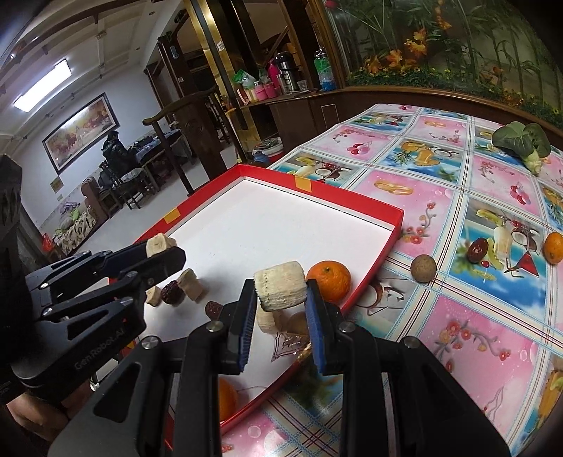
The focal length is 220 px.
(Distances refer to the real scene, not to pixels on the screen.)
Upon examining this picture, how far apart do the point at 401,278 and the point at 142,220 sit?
296.0 centimetres

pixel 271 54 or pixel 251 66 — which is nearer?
pixel 271 54

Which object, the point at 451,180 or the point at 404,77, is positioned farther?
the point at 404,77

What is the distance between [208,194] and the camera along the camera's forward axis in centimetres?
31.2

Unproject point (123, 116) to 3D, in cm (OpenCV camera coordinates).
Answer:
(-337.4, -250.4, 328.5)

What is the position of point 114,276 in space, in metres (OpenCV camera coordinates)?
(-0.122, 0.033, 0.124)

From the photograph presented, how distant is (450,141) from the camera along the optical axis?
0.288 m

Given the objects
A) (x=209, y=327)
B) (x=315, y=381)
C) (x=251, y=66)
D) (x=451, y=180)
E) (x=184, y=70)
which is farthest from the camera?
(x=184, y=70)

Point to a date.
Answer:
(477, 250)

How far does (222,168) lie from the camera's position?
114.7 cm

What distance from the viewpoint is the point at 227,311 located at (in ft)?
0.297

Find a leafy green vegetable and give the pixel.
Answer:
[521, 142]

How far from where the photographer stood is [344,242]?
19.6 centimetres

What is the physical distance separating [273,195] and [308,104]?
1276 millimetres

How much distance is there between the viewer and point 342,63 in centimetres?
105.6

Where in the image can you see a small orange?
(553, 248)

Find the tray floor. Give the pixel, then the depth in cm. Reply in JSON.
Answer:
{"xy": [282, 218], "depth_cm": 24.5}

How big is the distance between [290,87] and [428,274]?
1.800m

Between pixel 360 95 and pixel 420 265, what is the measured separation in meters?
1.347

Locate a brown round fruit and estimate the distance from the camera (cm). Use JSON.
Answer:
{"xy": [423, 268], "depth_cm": 13.4}

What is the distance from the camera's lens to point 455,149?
0.872 ft

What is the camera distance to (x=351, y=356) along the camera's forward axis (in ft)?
0.199
